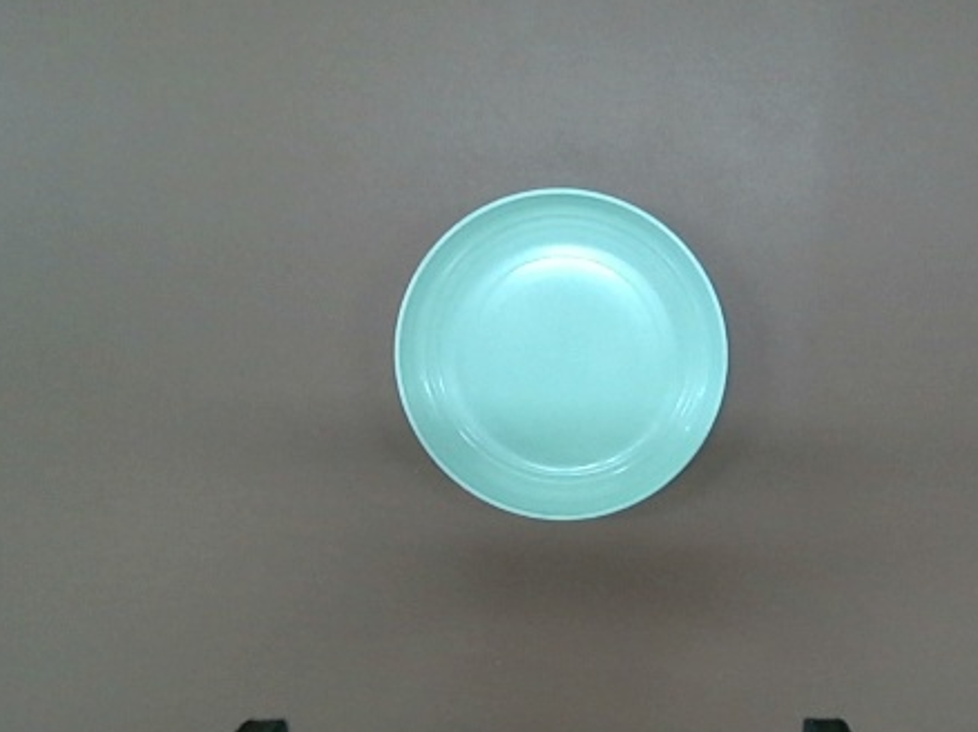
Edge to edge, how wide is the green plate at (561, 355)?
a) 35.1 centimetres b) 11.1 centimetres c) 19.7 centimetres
c
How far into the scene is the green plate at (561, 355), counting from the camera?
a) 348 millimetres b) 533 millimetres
b
